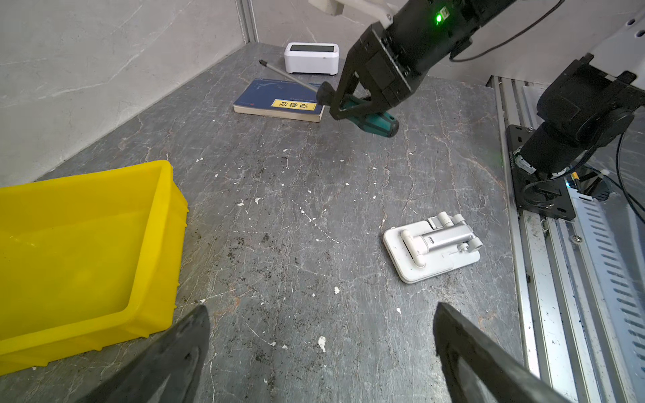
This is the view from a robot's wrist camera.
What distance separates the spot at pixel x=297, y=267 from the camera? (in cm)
28.5 centimeters
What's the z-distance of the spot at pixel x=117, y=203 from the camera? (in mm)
302 millimeters
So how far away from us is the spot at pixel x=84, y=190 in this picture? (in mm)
277 millimeters
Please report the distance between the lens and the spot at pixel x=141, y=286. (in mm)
200 millimeters
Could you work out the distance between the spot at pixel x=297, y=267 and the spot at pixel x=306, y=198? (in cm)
10.4 centimeters
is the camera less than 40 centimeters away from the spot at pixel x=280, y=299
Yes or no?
Yes
